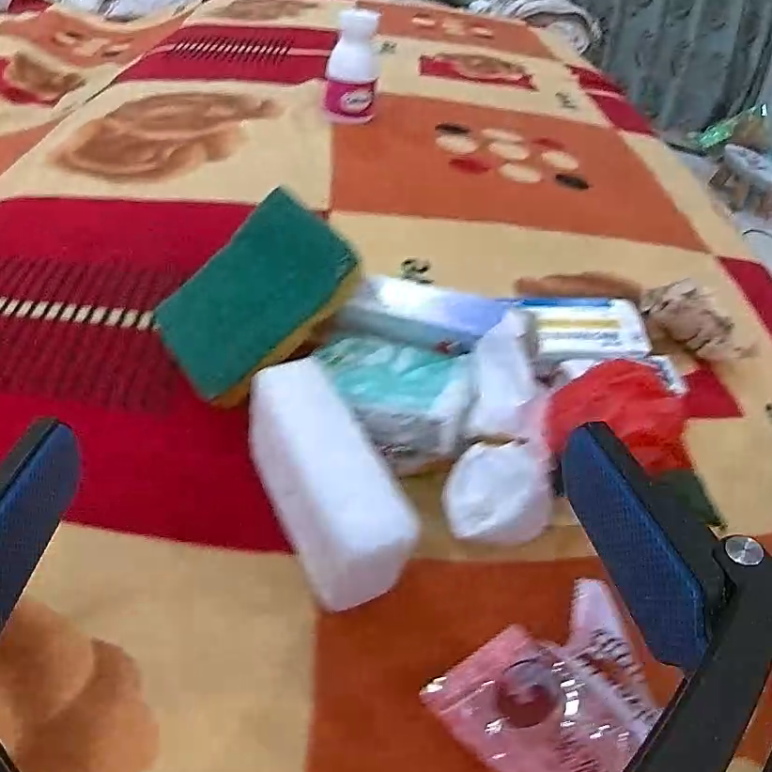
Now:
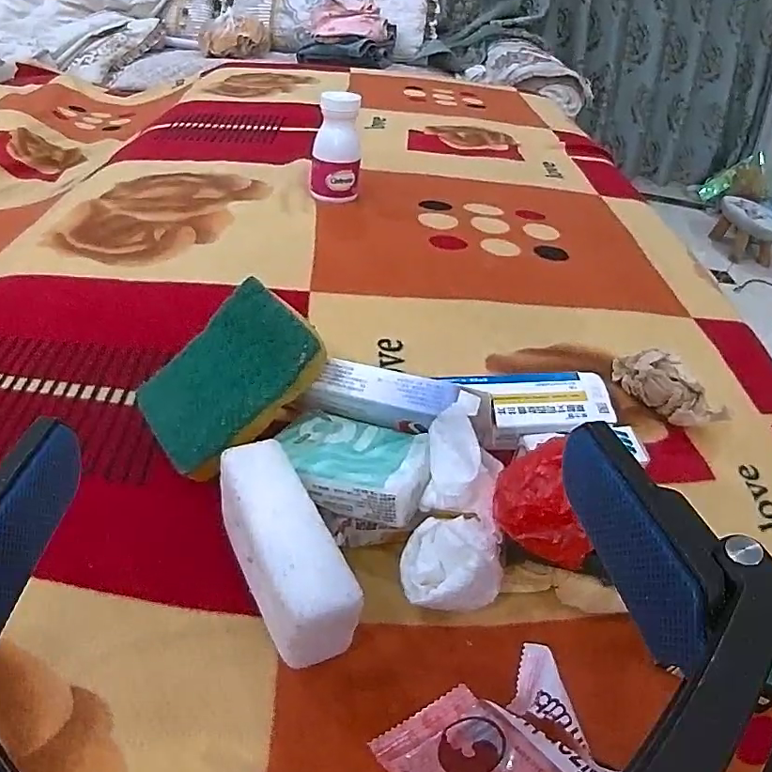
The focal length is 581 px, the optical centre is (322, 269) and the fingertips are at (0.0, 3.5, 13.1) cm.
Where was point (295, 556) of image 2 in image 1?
[347, 488]
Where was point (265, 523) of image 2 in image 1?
[309, 452]
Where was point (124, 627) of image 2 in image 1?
[150, 573]
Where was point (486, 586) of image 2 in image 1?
[539, 517]
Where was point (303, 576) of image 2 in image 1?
[355, 509]
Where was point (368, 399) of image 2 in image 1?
[406, 318]
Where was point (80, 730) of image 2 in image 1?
[105, 689]
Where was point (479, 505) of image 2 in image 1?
[531, 430]
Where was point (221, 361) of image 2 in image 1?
[247, 278]
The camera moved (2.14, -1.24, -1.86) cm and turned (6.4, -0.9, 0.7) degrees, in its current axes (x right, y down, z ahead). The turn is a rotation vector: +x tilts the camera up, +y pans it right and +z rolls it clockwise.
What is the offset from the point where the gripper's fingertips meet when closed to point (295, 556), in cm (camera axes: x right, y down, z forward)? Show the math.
In image 1: (347, 488)
Lens distortion: significant, but it mostly cancels in the depth
Corrected for the turn = (347, 488) rotated by (-6.4, 0.9, -0.7) degrees = (361, 566)
Shift in x = 361 − 295 = 66 px
Pixels from centre = 361 − 322 = 39 px
Depth = (focal length × move right − pixels from centre × move ahead) ÷ shift = (581 × 2.14 − 39 × (-1.86)) ÷ 66 = (1243.34 − (-72.54)) ÷ 66 = 1315.88 ÷ 66 = 19.9 cm
Right of the camera ≈ -1.0 cm
Down from the camera ≈ 10.9 cm
From the fingertips = (right, down, depth) − fingertips = (-1.0, 10.9, 19.9) − (0.0, 3.5, 13.1) = (-1.0, 7.4, 6.8) cm
Would closing now pinch that exact spot? no
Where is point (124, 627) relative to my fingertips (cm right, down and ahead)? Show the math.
In image 1: (150, 573)
Lens distortion: too large to triangulate
Estimated depth ≈ 20.6 cm
Right of the camera ≈ -8.6 cm
Down from the camera ≈ 15.6 cm
From the fingertips = (right, down, depth) − fingertips = (-8.6, 15.6, 20.6) − (0.0, 3.5, 13.1) = (-8.6, 12.1, 7.5) cm
Would closing now pinch that exact spot? no
